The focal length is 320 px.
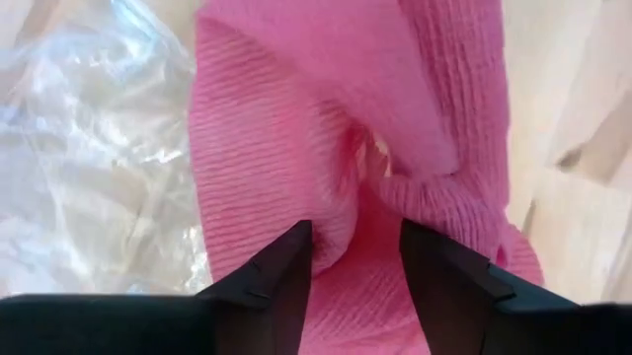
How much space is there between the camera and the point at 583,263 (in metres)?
0.16

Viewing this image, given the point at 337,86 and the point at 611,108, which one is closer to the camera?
the point at 337,86

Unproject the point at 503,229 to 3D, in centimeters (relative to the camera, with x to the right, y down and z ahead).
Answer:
(5.8, 1.5, 10.0)

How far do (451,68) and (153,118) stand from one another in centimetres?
15.3

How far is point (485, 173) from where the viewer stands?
0.10m

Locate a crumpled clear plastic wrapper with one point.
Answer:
(94, 157)

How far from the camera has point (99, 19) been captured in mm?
180

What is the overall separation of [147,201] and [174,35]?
9.4 cm

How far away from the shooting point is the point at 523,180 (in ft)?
0.55

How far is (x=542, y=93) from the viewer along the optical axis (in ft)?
0.57

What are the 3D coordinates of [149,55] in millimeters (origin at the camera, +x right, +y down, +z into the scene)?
(-95, -71, 178)

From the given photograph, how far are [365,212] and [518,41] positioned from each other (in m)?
0.15

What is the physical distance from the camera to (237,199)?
115 mm

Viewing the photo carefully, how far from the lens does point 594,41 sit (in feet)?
0.57

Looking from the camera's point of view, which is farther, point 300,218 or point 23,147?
point 23,147

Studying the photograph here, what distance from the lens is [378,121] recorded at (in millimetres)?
101

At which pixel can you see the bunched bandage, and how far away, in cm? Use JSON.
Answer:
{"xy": [326, 148], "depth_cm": 10.7}

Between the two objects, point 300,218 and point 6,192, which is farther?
point 6,192

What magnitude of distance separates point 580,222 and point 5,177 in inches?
12.18
